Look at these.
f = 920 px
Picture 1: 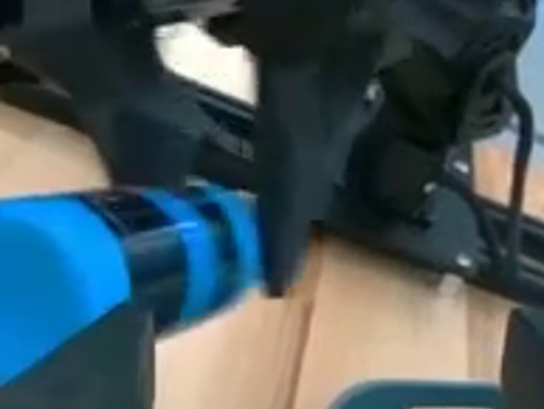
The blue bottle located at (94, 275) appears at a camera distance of 15 cm.
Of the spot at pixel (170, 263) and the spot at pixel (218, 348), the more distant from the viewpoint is the spot at pixel (218, 348).
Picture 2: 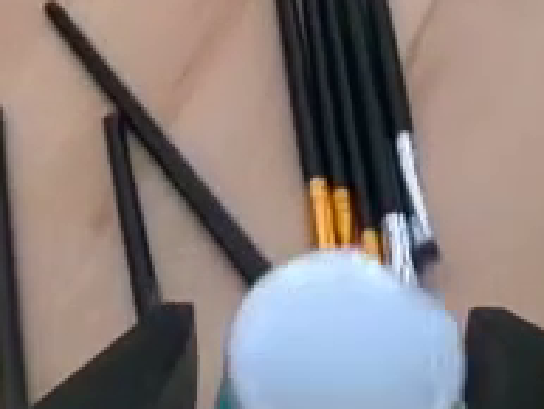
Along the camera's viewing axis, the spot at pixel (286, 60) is 24 cm out.
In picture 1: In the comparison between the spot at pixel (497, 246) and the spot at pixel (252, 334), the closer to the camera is the spot at pixel (252, 334).
